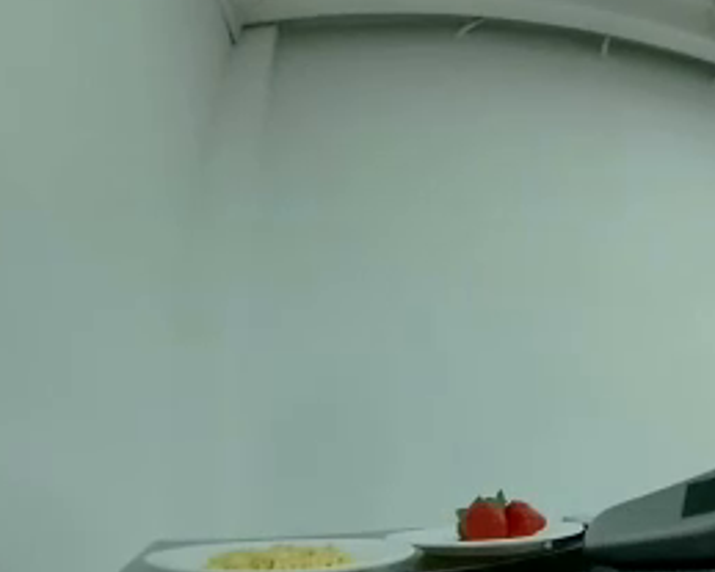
Judging by depth only, is the surface at column 553, row 385 nearer to the viewer than the surface at column 266, row 169?
A: Yes
B: No
A
Does the camera see the surface at column 398, row 81 from a shorter distance than the surface at column 233, row 471?
A: No
B: Yes
A
I'm trying to figure out if the surface at column 396, row 87 or the surface at column 625, row 426 is closer to the camera. Which?
A: the surface at column 396, row 87
B: the surface at column 625, row 426
B
How far does the camera sit from the surface at column 357, row 421?
A: 36.2 inches
B: 16.6 inches
A
